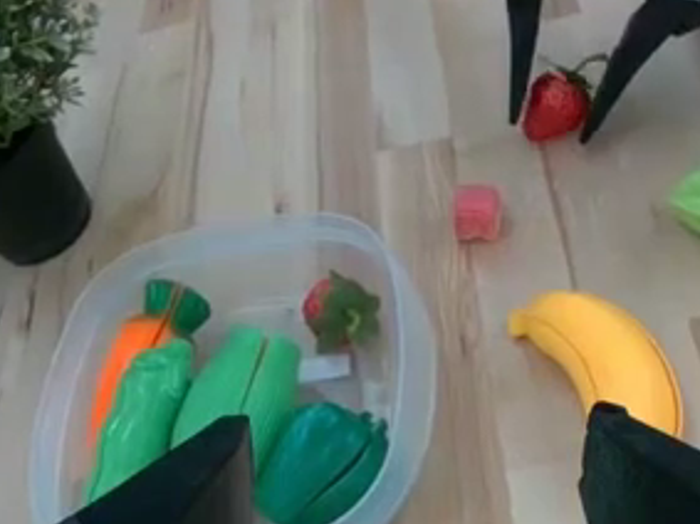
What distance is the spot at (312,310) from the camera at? The camera is 36.6 centimetres from the spot at (312,310).
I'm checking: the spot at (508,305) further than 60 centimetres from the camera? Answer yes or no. no
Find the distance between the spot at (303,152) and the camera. It's 48.3 centimetres away.
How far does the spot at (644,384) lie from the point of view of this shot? 30.4 centimetres from the camera.
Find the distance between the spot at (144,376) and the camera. Depth: 33.5 centimetres.
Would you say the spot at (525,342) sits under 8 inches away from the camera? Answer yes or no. no
